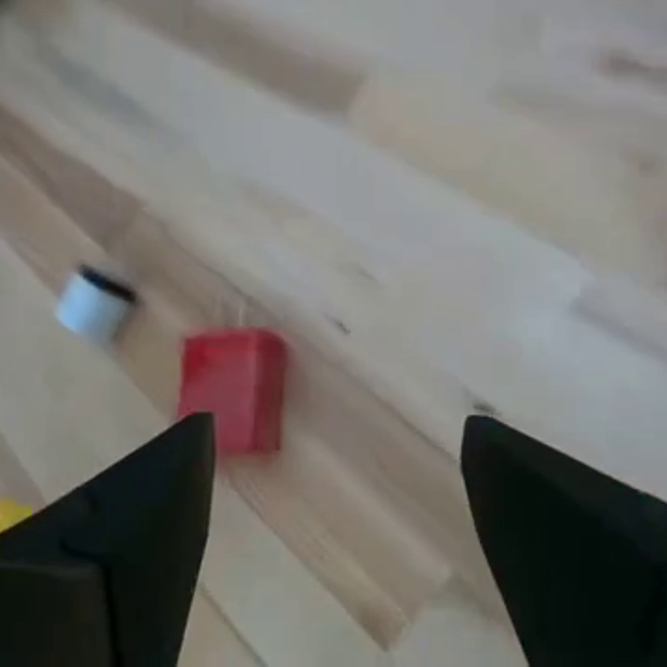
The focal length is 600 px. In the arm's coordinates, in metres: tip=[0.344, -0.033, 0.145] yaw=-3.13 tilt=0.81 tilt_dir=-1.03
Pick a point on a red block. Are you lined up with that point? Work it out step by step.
Red block: pixel (230, 388)
Where the gripper would land, going straight down: (492, 489)
Error right in the picture: about -0.102 m
Error up in the picture: about 0.045 m
Picture right, in the arm's axes = (cos(yaw), sin(yaw)) = (cos(-3.13), sin(-3.13)) = (-1.000, -0.012)
Picture up, in the arm's axes = (-sin(yaw), cos(yaw)) = (0.012, -1.000)
Move = error right * picture right + error up * picture up = -0.102 * (-1.000, -0.012) + 0.045 * (0.012, -1.000) = (0.103, -0.044) m
Goal = tip + move = (0.344, -0.033) + (0.103, -0.044) = (0.447, -0.077) m
Distance to move = sqrt(0.103^2 + (-0.044)^2) = 0.112 m
Lined up (within 0.02 m)? 0.112 >= 0.02, so no
